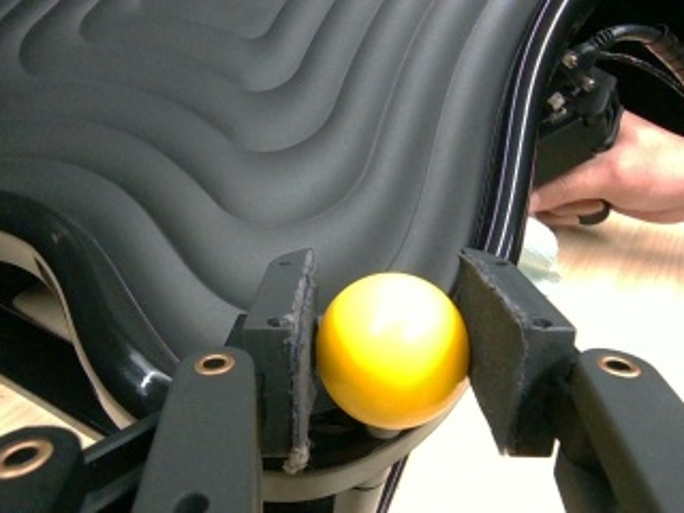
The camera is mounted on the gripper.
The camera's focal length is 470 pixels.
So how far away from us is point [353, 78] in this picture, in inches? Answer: 7.2 in.
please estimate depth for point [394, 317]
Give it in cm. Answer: 8.8 cm.
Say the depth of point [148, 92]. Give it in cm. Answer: 18.3 cm.
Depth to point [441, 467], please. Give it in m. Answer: 0.212 m.
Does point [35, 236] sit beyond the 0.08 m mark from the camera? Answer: Yes.
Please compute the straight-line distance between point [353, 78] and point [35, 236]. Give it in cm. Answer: 12.5 cm.
